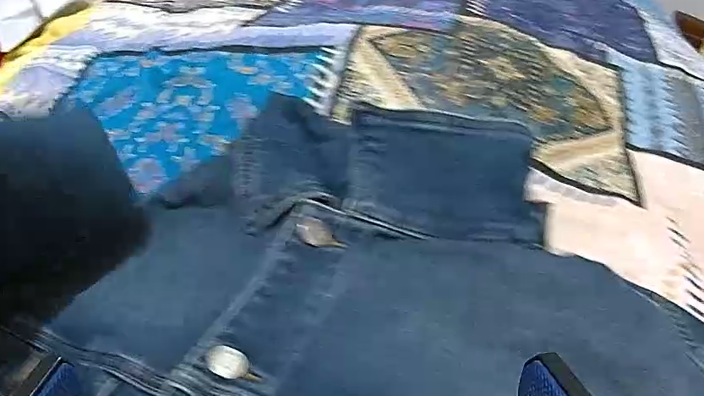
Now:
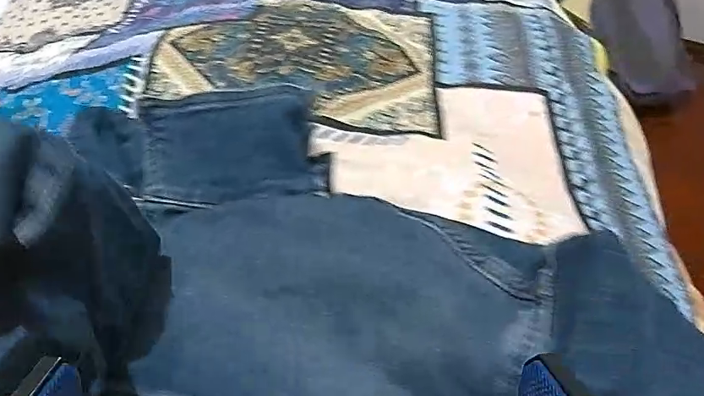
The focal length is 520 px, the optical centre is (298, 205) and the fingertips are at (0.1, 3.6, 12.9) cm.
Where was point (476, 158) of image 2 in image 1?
[671, 234]
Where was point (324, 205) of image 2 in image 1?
[556, 263]
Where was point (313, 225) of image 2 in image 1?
[544, 282]
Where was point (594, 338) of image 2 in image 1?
out of view
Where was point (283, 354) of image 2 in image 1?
out of view
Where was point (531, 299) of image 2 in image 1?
out of view
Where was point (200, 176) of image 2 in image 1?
[418, 202]
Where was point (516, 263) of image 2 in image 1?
out of view
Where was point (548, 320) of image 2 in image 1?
out of view
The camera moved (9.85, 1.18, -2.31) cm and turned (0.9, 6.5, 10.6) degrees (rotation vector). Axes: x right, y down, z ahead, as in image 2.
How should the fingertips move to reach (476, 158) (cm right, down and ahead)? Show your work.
In image 1: (671, 234)
Lens distortion: too large to triangulate
Depth by eye: about 33.3 cm
Right of the camera: about 11.9 cm
Down from the camera: about -3.1 cm
Offset = (right, down, depth) - fingertips = (11.9, -3.1, 33.3) - (0.1, 3.6, 12.9) = (11.8, -6.7, 20.4) cm
Between the fingers? no
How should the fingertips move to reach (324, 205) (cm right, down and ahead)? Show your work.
In image 1: (556, 263)
Lens distortion: too large to triangulate
Depth by eye: about 29.0 cm
Right of the camera = (x - centre x) * depth / focal length = (324 - 298) * 29.0 / 520 = 1.4 cm
Down from the camera = (y - centre y) * depth / focal length = (205 - 205) * 29.0 / 520 = 0.0 cm
Offset = (right, down, depth) - fingertips = (1.4, 0.0, 29.0) - (0.1, 3.6, 12.9) = (1.3, -3.6, 16.1) cm
Between the fingers? no
